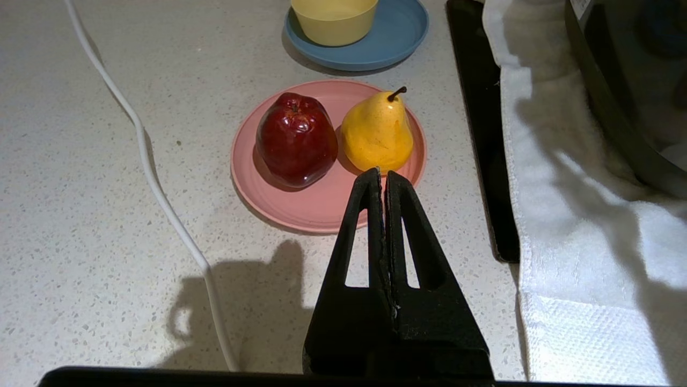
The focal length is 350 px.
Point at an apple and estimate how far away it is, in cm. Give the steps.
Location: (297, 145)
Edge pixels: (273, 104), (321, 177)
Size in the image = √((321 − 273)² + (177 − 104)²) = 87 px
Real size ≈ 8.1 cm
Depth = focal length × real size ÷ size in the image = 350 × 8.1 ÷ 87 = 32.6 cm
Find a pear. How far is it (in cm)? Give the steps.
Location: (375, 130)
Edge pixels: (342, 137), (409, 128)
Size in the image = √((409 − 342)² + (137 − 128)²) = 68 px
Real size ≈ 6.6 cm
Depth = focal length × real size ÷ size in the image = 350 × 6.6 ÷ 68 = 34.0 cm
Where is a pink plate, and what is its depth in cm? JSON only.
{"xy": [306, 210], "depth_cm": 35.0}
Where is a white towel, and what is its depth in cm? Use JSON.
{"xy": [602, 229], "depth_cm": 32.9}
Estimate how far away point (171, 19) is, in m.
0.544
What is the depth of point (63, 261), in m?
0.327
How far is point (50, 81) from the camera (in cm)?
46.5
